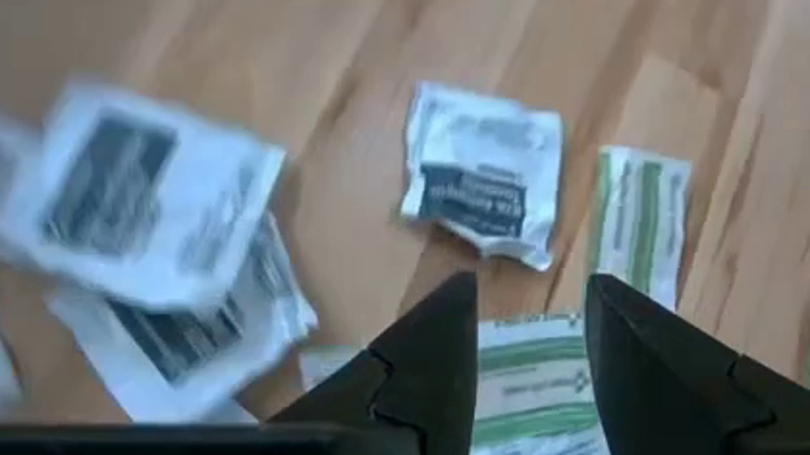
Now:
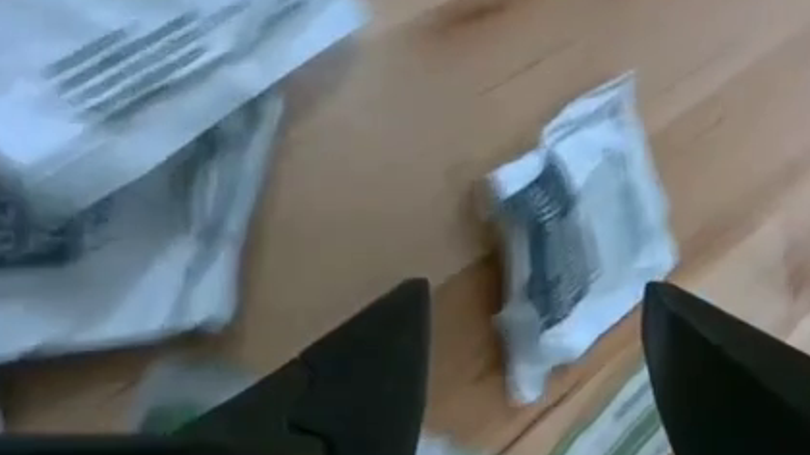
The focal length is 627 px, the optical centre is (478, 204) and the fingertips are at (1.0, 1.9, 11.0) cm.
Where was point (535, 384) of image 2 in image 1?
[540, 259]
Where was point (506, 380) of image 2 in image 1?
[524, 265]
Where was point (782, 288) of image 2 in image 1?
[698, 91]
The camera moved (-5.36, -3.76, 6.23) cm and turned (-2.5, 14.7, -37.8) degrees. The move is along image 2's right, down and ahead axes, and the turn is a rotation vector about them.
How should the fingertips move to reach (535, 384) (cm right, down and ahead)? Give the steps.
Match in image 1: (540, 259)
Lens distortion: small
Corrected for the turn = (540, 259) rotated by (2.5, -14.7, 37.8) degrees = (351, 209)
Disparity in x = 351 - 535 = -184 px
Pixels from centre = 351 - 478 = -127 px
Depth = (focal length · move right - pixels from centre · move ahead) / disparity = (627 · (-5.36) - (-127) · 6.23) / (-184) = (-3360.72 - (-791.21)) / (-184) = -2569.51 / (-184) = 14.0 cm
Right of the camera = (x - centre x) · depth / focal length = (535 - 478) · 14.0 / 627 = 1.3 cm
Down from the camera = (y - centre y) · depth / focal length = (384 - 204) · 14.0 / 627 = 4.0 cm
Offset = (right, down, depth) - fingertips = (1.3, 4.0, 14.0) - (1.0, 1.9, 11.0) = (0.3, 2.1, 3.0) cm
Would the fingertips close on that exact spot? no
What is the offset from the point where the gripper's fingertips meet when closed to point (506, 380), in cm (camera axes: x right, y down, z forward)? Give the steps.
Match in image 1: (524, 265)
Lens distortion: small
Corrected for the turn = (524, 265) rotated by (2.5, -14.7, 37.8) degrees = (334, 204)
Disparity in y = 204 - 380 = -176 px
Pixels from centre = 204 - 204 = 0 px
Depth = (focal length · move down - pixels from centre · move ahead) / disparity = (627 · (-3.76) - 0 · 6.23) / (-176) = (-2357.52 - 0) / (-176) = -2357.52 / (-176) = 13.4 cm
Right of the camera = (x - centre x) · depth / focal length = (506 - 478) · 13.4 / 627 = 0.6 cm
Down from the camera = (y - centre y) · depth / focal length = (380 - 204) · 13.4 / 627 = 3.8 cm
Offset = (right, down, depth) - fingertips = (0.6, 3.8, 13.4) - (1.0, 1.9, 11.0) = (-0.4, 1.9, 2.4) cm
Would the fingertips close on that exact spot? no
